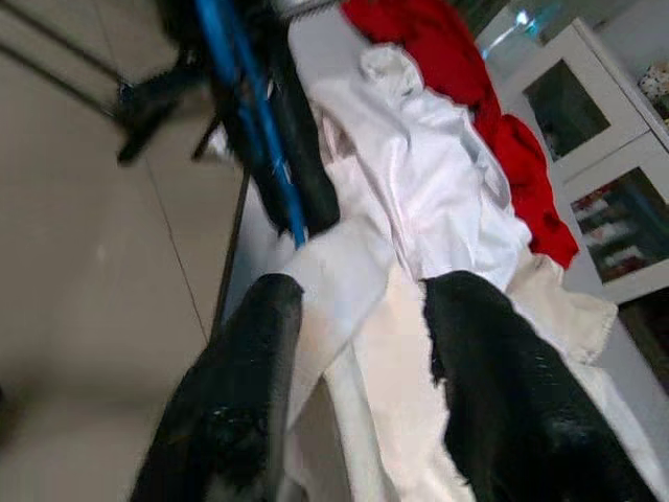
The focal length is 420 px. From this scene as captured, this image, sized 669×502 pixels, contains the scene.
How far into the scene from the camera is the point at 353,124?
0.385 metres

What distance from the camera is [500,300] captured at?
8.3 cm

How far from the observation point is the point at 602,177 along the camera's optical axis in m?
1.118

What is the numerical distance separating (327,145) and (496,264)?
0.664ft

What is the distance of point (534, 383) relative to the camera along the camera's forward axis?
6.1 cm

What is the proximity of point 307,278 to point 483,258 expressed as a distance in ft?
1.047

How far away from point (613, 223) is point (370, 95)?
104.4 centimetres

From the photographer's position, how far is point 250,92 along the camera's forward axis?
0.507ft

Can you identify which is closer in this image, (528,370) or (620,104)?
(528,370)

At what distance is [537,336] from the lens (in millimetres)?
71

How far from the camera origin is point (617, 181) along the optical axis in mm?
1109

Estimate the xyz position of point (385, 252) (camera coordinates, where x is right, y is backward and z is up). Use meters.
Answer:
(0.023, -0.184, -0.003)

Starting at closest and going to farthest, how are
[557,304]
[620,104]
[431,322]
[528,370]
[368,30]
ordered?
1. [528,370]
2. [431,322]
3. [557,304]
4. [368,30]
5. [620,104]

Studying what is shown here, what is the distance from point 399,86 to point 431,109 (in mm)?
129

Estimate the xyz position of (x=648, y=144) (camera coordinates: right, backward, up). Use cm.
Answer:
(78.6, -104.1, 25.1)

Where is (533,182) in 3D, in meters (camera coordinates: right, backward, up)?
(0.294, -0.612, 0.092)

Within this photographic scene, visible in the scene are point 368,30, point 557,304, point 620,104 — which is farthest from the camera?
point 620,104

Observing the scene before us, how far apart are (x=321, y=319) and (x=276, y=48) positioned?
10.7 cm

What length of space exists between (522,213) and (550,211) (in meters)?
0.154

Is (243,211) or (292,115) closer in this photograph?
(292,115)

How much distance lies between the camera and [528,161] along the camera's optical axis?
0.628 metres

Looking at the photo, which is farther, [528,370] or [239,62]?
[239,62]

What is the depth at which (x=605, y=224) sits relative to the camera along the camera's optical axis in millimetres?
1186
